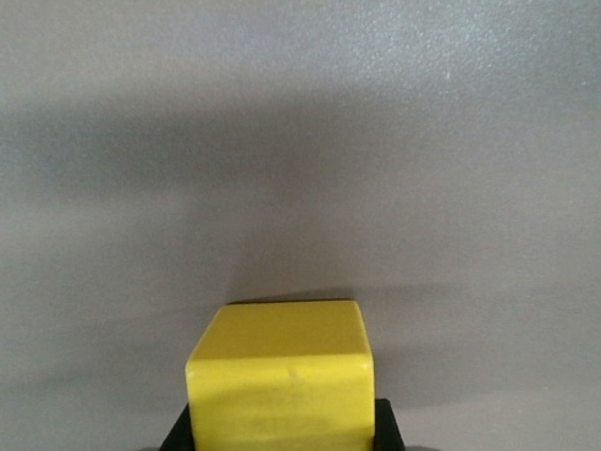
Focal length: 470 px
the surface at 40,326 depth (from camera) = 17.1 cm.
the surface at 351,219 distance to camera = 15.5 cm.
estimated depth of the surface at 29,406 = 18.1 cm.
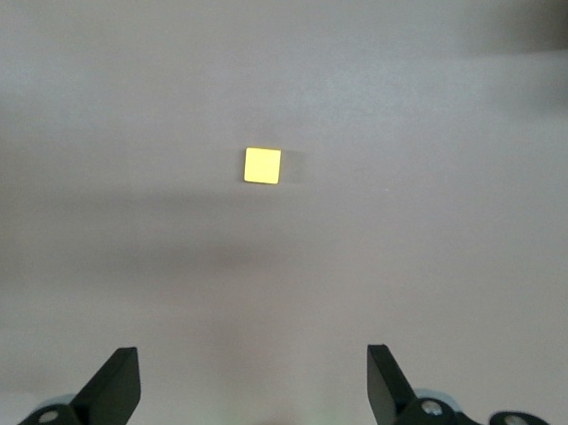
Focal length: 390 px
the surface at 257,345 depth (from camera) = 67.6 cm.
the surface at 98,234 distance to camera = 64.7 cm.
estimated depth of the surface at 220,245 = 64.4 cm.
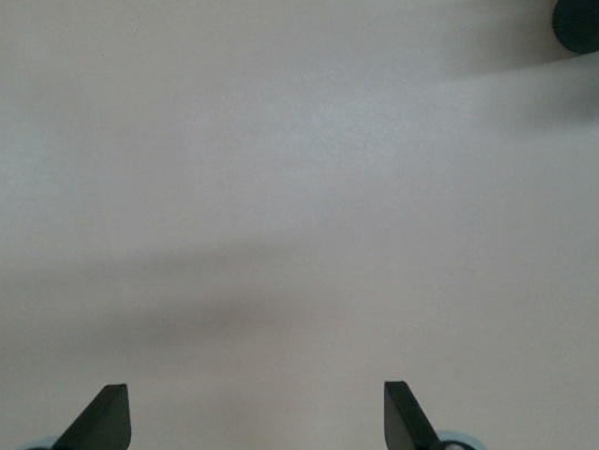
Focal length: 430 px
the surface at 570,6 depth (from camera) = 57.8 cm.
the surface at 179,222 distance to camera = 63.1 cm.
estimated depth of the surface at 355,67 = 61.5 cm.
